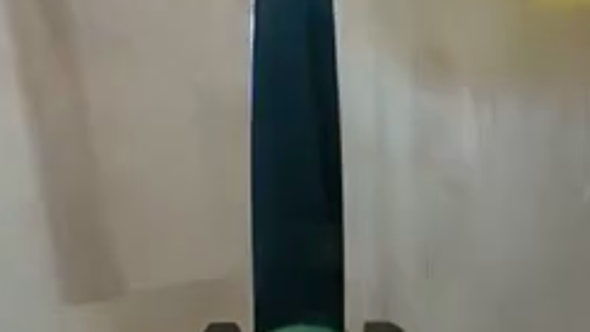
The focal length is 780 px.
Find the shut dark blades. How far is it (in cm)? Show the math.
Location: (297, 119)
Edges: (251, 144), (340, 144)
Span in the image = 340 − 251 = 89 px
True span ≈ 1.1 cm
Distance from the camera = focal length × true span ÷ span in the image = 780 × 1.1 ÷ 89 = 9.6 cm
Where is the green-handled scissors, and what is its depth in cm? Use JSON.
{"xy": [297, 212], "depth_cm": 9.6}
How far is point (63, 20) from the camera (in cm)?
15.3
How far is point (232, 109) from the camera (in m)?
0.151
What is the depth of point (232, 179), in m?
0.152
